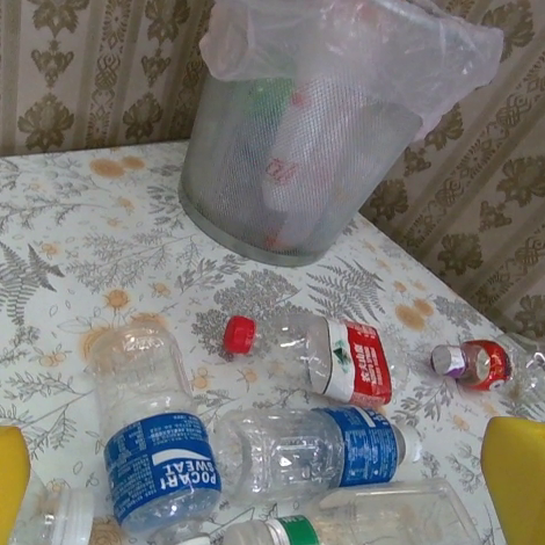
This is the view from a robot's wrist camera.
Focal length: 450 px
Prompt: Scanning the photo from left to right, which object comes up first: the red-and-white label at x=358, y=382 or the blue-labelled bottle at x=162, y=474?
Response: the blue-labelled bottle

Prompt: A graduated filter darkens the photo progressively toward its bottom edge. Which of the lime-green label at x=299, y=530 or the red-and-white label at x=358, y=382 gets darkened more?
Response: the lime-green label

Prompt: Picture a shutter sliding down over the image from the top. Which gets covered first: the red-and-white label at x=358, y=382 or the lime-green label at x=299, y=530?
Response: the red-and-white label

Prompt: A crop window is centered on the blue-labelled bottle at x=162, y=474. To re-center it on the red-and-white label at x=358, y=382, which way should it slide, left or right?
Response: right

